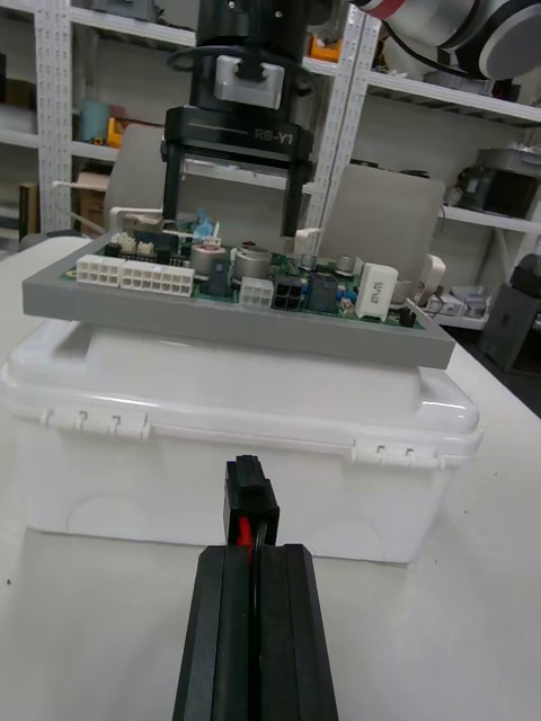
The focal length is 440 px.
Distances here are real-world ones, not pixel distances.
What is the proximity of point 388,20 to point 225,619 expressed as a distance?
0.51 m

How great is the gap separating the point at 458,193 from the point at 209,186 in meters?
1.66

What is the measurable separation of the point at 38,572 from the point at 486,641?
0.24m

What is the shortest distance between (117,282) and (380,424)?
14.3cm

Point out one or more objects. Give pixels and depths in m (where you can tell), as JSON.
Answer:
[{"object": "wire harness", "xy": [244, 533]}, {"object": "small black plug", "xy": [250, 486], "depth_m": 0.123}]

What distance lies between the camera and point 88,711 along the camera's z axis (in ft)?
0.58

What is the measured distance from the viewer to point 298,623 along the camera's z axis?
0.285ft

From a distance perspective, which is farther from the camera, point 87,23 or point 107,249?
point 87,23

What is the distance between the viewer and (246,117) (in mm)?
327

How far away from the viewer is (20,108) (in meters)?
2.36

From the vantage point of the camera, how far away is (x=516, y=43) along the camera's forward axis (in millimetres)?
407

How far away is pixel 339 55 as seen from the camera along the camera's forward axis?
2.31 meters

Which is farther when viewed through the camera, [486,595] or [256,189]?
[256,189]

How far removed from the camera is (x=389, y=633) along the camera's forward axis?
22.9 cm

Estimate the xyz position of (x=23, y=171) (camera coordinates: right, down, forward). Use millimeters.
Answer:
(-1477, -1137, 2655)

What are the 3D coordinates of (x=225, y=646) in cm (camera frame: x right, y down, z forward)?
(-0.8, 5.4, 8.1)

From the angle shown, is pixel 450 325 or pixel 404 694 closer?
pixel 404 694

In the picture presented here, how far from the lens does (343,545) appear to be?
10.65 inches
